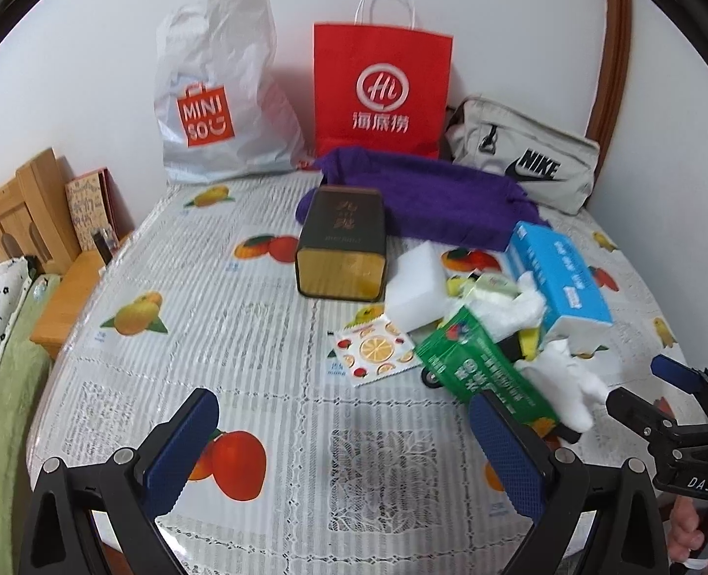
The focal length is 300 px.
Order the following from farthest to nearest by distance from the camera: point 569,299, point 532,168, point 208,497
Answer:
point 532,168
point 569,299
point 208,497

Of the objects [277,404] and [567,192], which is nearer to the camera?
[277,404]

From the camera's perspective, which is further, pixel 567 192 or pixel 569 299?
pixel 567 192

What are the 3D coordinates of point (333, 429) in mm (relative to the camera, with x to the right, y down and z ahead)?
(-15, 103, 203)

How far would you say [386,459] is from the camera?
18.8 centimetres

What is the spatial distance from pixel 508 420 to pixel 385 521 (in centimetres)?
13.8

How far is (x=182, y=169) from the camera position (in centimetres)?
44.3

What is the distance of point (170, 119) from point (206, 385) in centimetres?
42.2

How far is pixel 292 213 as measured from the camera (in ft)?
1.314

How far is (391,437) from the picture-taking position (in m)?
0.201

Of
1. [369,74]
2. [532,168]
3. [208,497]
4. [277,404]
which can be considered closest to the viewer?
[208,497]

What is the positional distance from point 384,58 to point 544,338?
46.2cm

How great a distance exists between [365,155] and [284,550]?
0.540 m

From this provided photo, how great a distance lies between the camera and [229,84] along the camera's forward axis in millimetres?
330

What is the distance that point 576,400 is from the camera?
0.581 feet

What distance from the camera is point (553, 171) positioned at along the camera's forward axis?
46.6 centimetres

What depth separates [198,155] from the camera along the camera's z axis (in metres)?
0.409

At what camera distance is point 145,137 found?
51.8 centimetres

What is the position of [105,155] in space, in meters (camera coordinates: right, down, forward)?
(-0.627, -0.351, 0.516)

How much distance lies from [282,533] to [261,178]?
49.5 cm

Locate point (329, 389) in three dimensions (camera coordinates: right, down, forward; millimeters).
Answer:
(-19, 79, 226)

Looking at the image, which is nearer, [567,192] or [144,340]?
[144,340]

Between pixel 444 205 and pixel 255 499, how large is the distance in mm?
440
